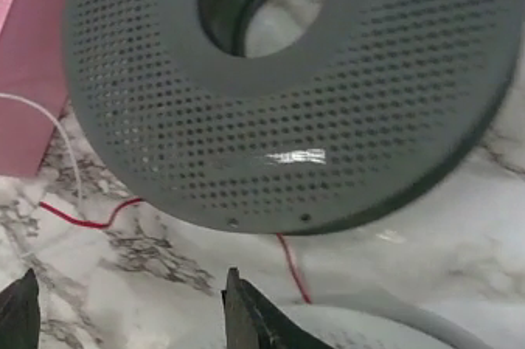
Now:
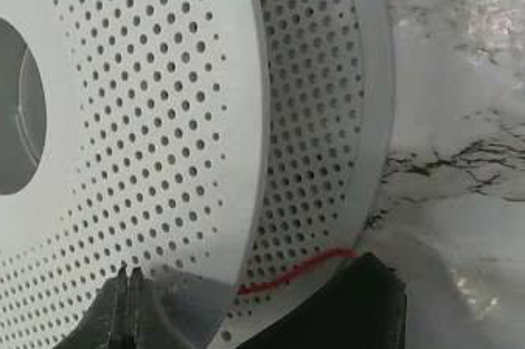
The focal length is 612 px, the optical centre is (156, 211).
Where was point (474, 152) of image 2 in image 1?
out of view
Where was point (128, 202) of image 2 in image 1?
out of view
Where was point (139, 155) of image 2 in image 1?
out of view
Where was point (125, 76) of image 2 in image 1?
out of view
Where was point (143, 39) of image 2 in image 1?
out of view
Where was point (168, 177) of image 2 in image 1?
out of view
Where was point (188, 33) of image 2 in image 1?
out of view
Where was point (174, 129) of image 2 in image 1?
out of view
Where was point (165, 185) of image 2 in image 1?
out of view
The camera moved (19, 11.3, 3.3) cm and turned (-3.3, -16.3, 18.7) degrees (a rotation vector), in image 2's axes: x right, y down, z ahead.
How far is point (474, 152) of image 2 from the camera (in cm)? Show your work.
Match in image 1: out of view, so can't triangulate
Estimated depth ≈ 15.7 cm
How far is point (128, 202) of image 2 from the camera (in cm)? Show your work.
Match in image 1: out of view, so can't triangulate
Estimated depth ≈ 15.3 cm
